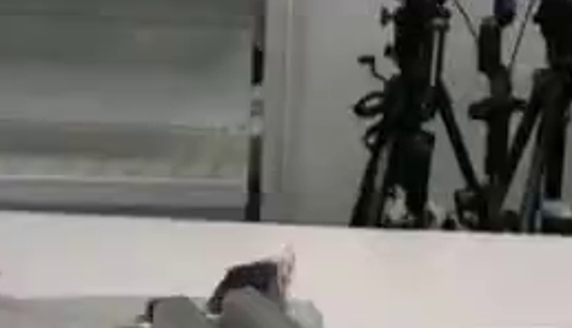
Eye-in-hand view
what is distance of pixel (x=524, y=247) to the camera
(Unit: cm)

66.8 centimetres

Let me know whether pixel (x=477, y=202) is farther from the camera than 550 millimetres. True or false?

true

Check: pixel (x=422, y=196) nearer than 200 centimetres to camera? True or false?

true

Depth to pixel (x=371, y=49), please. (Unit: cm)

160.4 centimetres

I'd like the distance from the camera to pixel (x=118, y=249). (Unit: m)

0.665 metres

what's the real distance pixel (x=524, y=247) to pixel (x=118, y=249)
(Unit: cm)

36.0 centimetres

